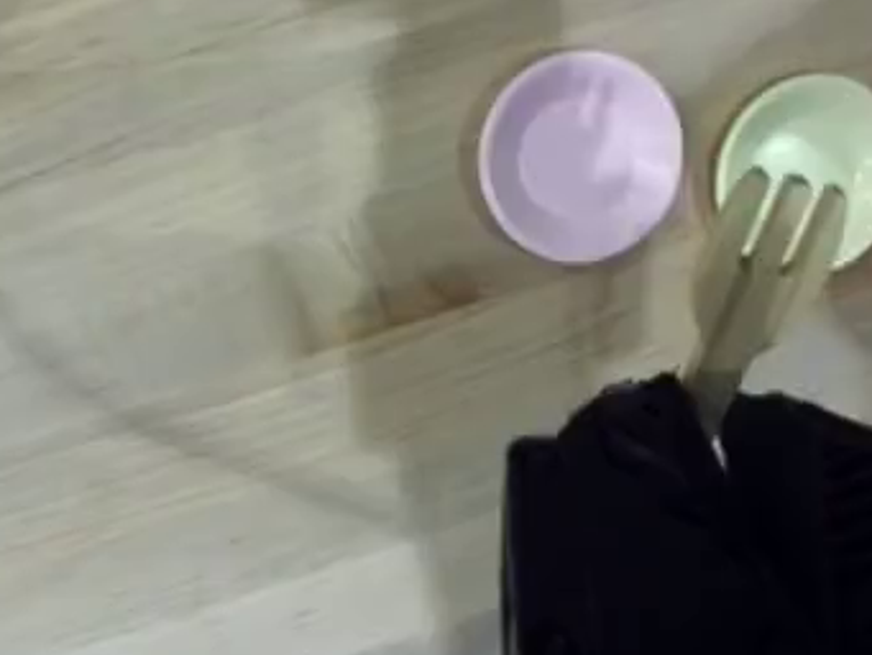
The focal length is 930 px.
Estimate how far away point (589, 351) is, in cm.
38.4
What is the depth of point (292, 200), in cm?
34.8
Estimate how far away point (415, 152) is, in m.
0.35
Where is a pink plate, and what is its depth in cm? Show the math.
Location: (584, 131)
Edge pixels: (580, 52), (580, 262)
Size in the image = 262 - 52 = 210 px
Real size ≈ 7.8 cm
Depth = focal length × real size / size in the image = 930 × 7.8 / 210 = 34.5 cm
